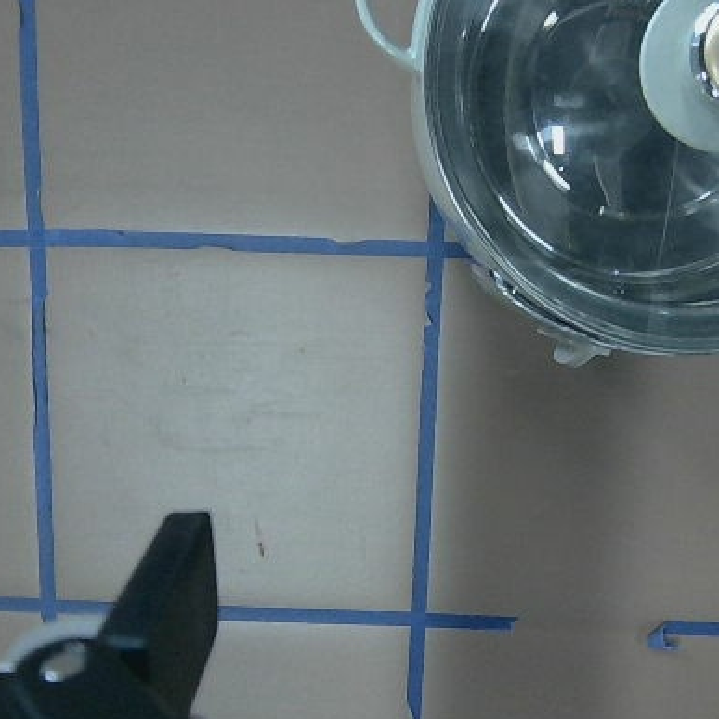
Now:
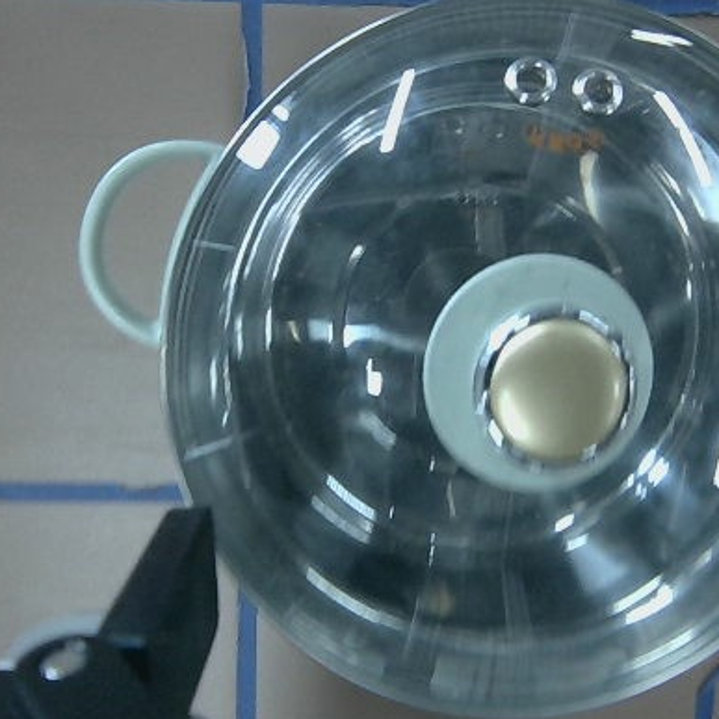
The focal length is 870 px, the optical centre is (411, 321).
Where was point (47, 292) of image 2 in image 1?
[276, 73]
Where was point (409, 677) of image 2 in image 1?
[604, 331]
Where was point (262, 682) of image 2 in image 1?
[441, 410]
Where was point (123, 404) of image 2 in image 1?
[335, 170]
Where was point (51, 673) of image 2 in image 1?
on the gripper
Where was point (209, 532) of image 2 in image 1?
on the gripper
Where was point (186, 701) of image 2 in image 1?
on the gripper
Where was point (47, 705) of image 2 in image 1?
on the gripper
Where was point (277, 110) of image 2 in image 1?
out of view
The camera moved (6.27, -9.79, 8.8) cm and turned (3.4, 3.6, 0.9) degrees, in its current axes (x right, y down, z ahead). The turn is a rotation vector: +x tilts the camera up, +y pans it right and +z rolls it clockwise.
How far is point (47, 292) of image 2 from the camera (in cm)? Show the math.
Same point in image 1: (276, 73)
Lens distortion: small
Corrected for the turn = (276, 73) rotated by (-3.4, -3.6, -0.9) degrees = (218, 128)
Disparity in x = 218 − 47 = 171 px
Pixels from centre = 218 − 411 = -193 px
Depth = (focal length × move right − pixels from centre × move ahead) ÷ disparity = (870 × 6.27 − (-193) × 8.8) ÷ 171 = (5454.9 − (-1698.4)) ÷ 171 = 7153.3 ÷ 171 = 41.8 cm
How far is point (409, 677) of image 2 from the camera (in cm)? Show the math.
Same point in image 1: (604, 331)
Lens distortion: small
Corrected for the turn = (604, 331) rotated by (-3.4, -3.6, -0.9) degrees = (548, 380)
Disparity in y = 380 − 677 = -297 px
Pixels from centre = 380 − 321 = 59 px
Depth = (focal length × move down − pixels from centre × move ahead) ÷ disparity = (870 × (-9.79) − 59 × 8.8) ÷ (-297) = (-8517.3 − 519.2) ÷ (-297) = -9036.5 ÷ (-297) = 30.4 cm
